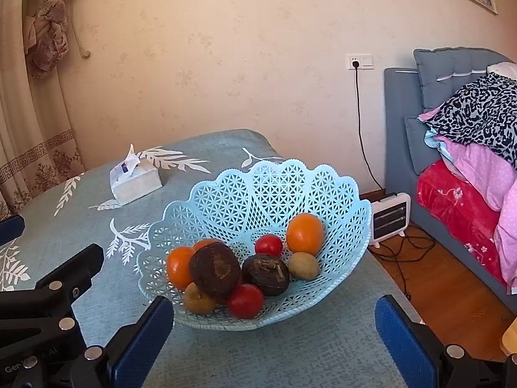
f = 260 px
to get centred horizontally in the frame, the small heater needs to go left.
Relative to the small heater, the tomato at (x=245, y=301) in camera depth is closer.
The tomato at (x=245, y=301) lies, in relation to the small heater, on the left side of it in the image.
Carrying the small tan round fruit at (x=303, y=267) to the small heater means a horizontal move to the right in the frame.
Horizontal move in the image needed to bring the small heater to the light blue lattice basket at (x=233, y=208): left.
